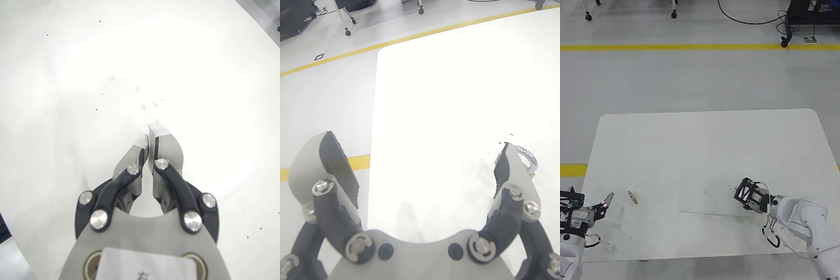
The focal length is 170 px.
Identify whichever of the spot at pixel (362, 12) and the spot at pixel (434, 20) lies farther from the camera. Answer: spot at pixel (362, 12)
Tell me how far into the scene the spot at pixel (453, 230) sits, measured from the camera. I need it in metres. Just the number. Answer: 0.220
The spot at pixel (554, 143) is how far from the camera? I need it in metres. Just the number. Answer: 0.249
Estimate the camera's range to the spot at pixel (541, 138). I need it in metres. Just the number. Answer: 0.258
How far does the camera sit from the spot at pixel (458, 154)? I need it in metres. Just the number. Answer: 0.275
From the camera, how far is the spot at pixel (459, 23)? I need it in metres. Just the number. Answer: 1.829
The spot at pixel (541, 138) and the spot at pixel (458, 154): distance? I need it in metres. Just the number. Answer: 0.136
